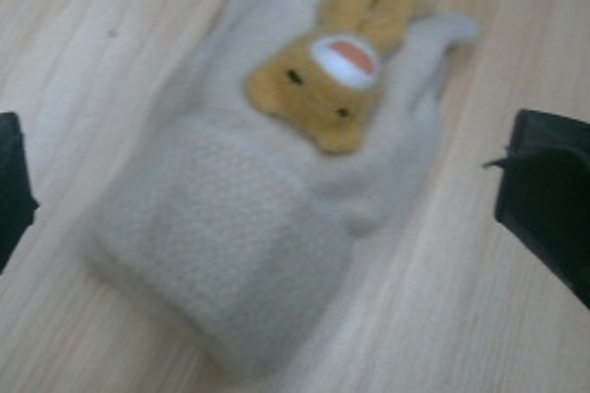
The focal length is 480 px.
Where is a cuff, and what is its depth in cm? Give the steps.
Position in the image: (248, 237)
Edge pixels: (127, 168), (319, 313)
Apparent size = sqrt((319 - 127)^2 + (313 - 168)^2) = 241 px
Real size ≈ 7.6 cm
Distance = focal length * real size / apparent size = 480 * 7.6 / 241 = 15.1 cm
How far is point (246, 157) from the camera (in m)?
0.15
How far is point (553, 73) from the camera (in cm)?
23.3
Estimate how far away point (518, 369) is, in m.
0.17
